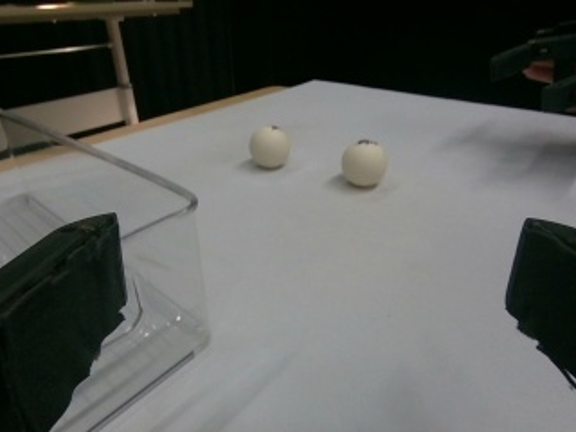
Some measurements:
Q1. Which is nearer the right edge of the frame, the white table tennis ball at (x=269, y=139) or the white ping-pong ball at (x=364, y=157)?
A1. the white ping-pong ball

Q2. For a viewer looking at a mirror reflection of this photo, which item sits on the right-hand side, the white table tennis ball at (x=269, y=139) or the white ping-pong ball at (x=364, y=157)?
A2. the white table tennis ball

